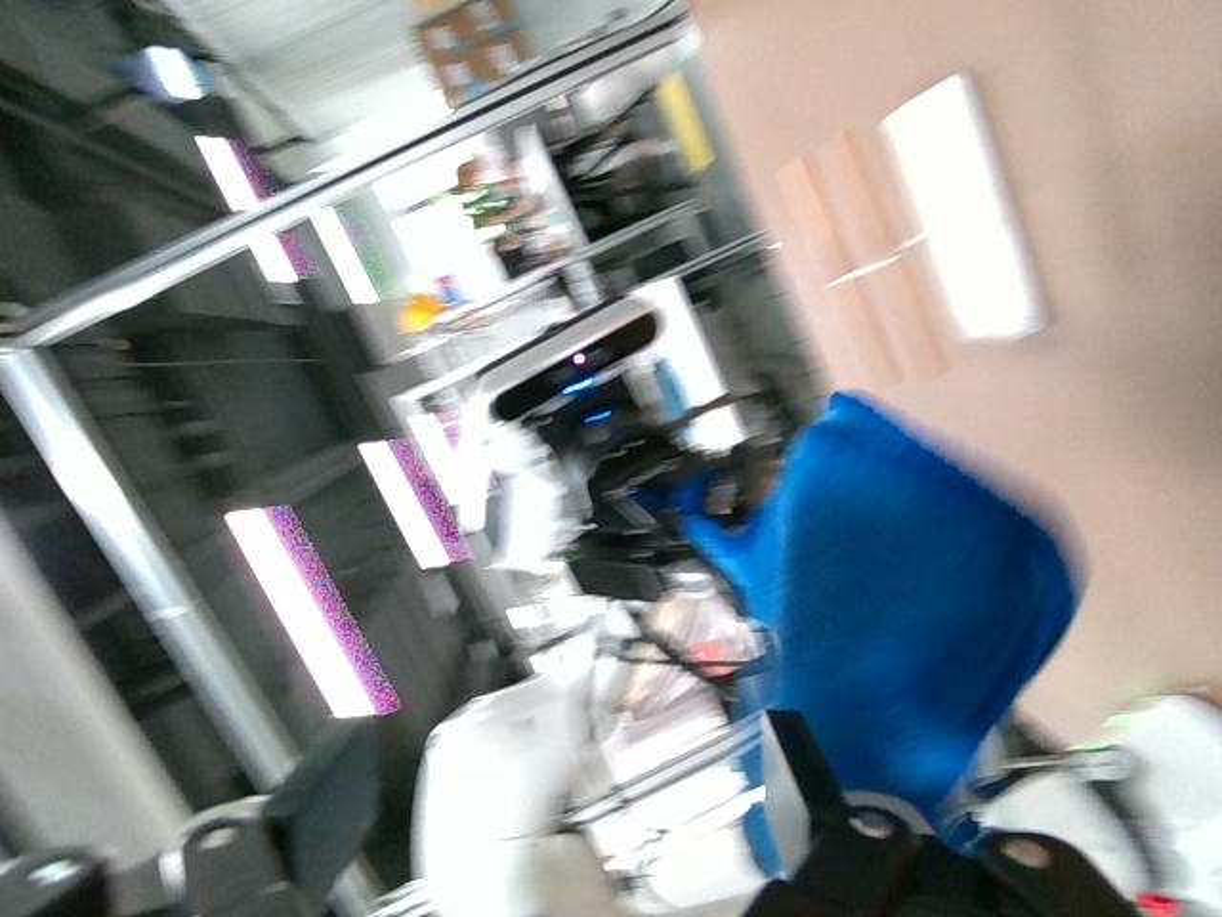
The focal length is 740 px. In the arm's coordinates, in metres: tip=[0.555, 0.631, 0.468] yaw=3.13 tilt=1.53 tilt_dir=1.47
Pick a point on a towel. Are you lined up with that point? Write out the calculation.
Towel: at (909, 575)
Where the gripper would land if lowered straight down: right of the image
Offset right in the image ≈ 0.009 m (measured in the arm's xy plane; from this camera angle, the point appears left of the landing spot)
Offset up in the image ≈ -0.024 m
Image right, in the arm's axes = (cos(yaw), sin(yaw)) = (cos(3.13), sin(3.13)) = (-1.000, 0.012)
Image up, in the arm's axes = (-sin(yaw), cos(yaw)) = (-0.012, -1.000)
Move = offset right × image right + offset up × image up = 0.009 × (-1.000, 0.012) + (-0.024) × (-0.012, -1.000) = (-0.009, 0.024) m
Target = tip + move = (0.555, 0.631) + (-0.009, 0.024) = (0.546, 0.655) m
Length of the move = √((-0.009)² + 0.024²) = 0.026 m
Lined up (within 0.02 m)? 0.026 ≥ 0.02, so no
